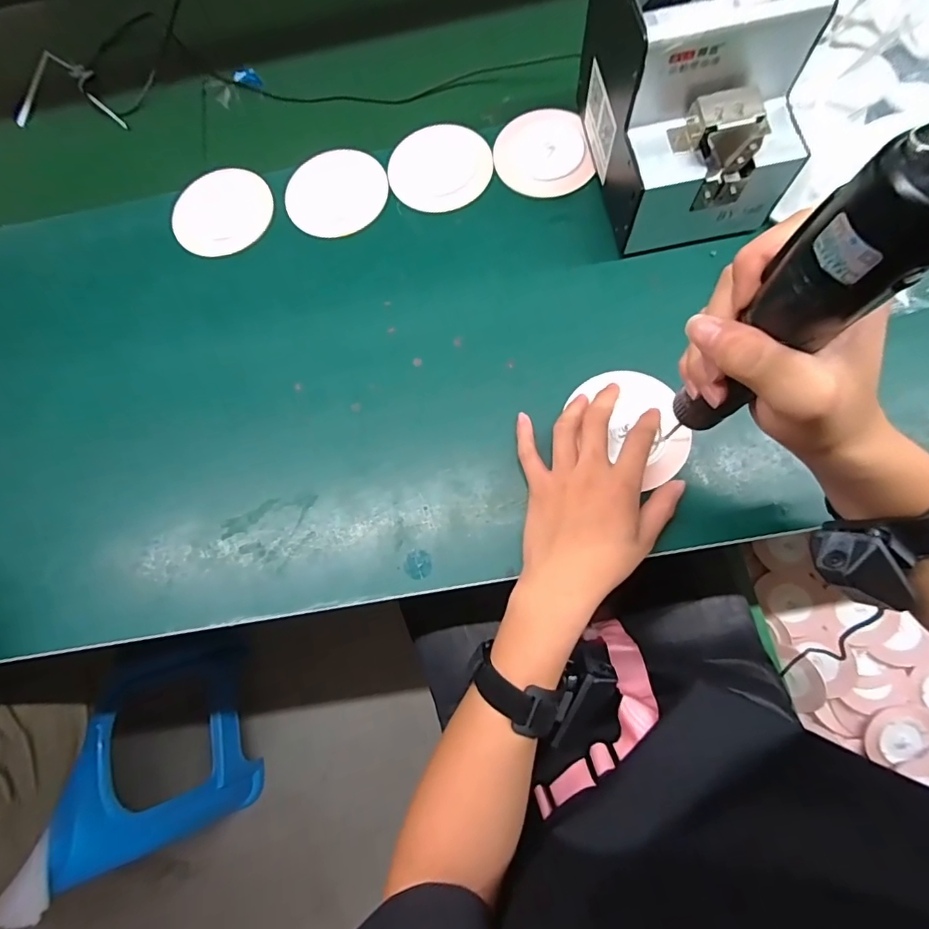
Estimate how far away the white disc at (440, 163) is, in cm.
48.1
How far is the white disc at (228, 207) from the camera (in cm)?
49.2
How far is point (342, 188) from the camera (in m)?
0.483
